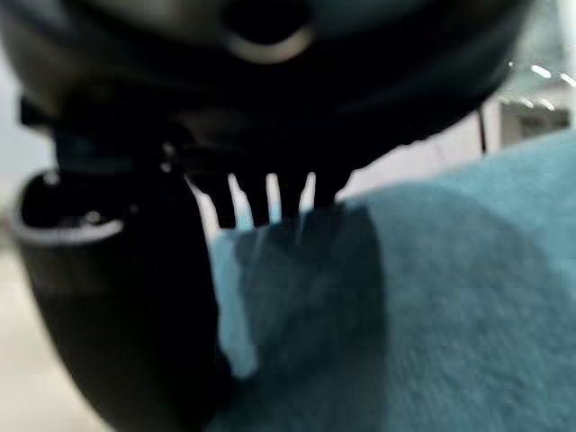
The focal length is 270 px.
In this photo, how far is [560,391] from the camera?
0.206 ft

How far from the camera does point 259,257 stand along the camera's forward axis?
0.321 ft

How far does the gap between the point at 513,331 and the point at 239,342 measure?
0.08m

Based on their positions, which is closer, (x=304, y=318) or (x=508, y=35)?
(x=508, y=35)

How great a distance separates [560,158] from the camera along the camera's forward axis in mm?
89

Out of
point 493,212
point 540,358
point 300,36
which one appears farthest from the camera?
point 493,212

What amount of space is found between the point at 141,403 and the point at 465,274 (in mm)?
100

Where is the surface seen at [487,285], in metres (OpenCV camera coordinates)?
(0.062, 0.019, 0.085)

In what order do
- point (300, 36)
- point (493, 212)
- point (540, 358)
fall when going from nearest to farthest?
1. point (300, 36)
2. point (540, 358)
3. point (493, 212)

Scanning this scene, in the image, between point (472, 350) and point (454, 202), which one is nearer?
point (472, 350)

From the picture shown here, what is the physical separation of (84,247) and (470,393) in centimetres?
9.4

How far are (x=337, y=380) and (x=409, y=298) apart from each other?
0.04 m

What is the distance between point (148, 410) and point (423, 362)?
2.76 inches

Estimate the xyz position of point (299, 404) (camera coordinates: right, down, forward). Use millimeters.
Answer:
(3, 48, 73)

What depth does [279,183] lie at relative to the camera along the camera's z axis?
9.9 cm

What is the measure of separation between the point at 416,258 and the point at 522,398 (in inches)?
1.75

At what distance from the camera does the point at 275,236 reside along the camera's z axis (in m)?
0.10

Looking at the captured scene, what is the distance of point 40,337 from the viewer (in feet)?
1.02

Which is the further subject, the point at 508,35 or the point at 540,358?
the point at 540,358

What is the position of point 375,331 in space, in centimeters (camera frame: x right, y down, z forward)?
(2.8, 3.3, 8.5)

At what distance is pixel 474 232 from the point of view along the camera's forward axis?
0.304ft

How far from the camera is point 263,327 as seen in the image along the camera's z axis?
0.277 ft

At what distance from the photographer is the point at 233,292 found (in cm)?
9.4
